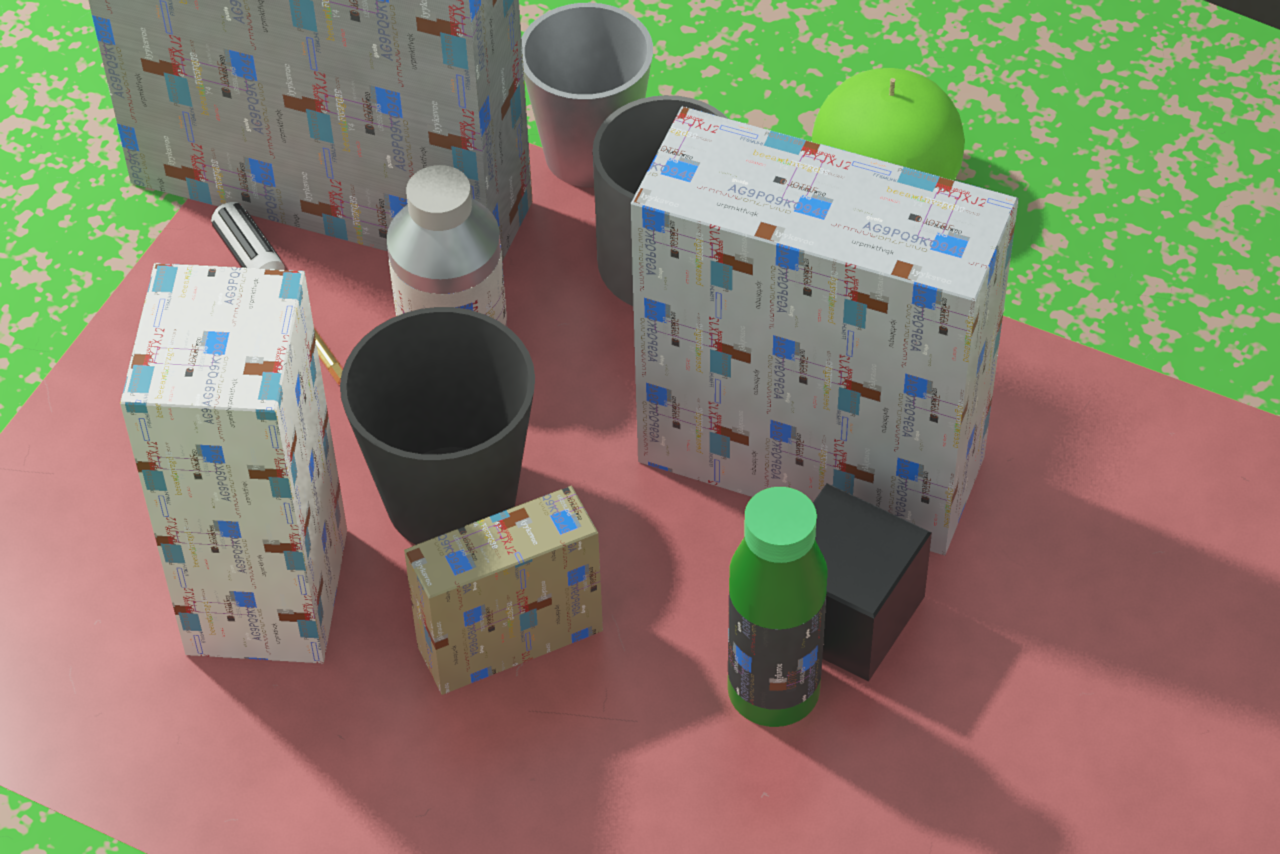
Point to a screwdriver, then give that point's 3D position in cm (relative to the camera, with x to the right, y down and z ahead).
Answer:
[259, 256], at (-19.2, -8.6, 145.2)

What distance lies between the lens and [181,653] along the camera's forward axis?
52.37 inches

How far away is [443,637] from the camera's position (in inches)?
50.34

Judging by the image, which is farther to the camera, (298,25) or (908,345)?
(298,25)

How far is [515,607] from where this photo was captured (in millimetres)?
1286

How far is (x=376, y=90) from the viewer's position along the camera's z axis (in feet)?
4.528

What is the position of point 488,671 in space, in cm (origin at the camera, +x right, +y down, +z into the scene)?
(-6.9, 11.2, 131.6)

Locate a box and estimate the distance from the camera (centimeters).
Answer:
(237, 460), 120.4 centimeters

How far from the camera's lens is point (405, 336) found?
134.0 centimetres

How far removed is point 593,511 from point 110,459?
237 mm

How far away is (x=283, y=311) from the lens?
3.958ft

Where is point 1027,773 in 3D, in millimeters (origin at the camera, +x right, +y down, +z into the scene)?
(173, 154, 1284)

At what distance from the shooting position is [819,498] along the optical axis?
4.301ft

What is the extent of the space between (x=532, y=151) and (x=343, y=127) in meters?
0.139

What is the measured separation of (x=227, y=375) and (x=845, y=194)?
10.89 inches

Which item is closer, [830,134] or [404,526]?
[404,526]

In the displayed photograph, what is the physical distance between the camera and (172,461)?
3.963 feet

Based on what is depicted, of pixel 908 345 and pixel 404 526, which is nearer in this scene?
pixel 908 345

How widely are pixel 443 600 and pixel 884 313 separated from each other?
0.229m
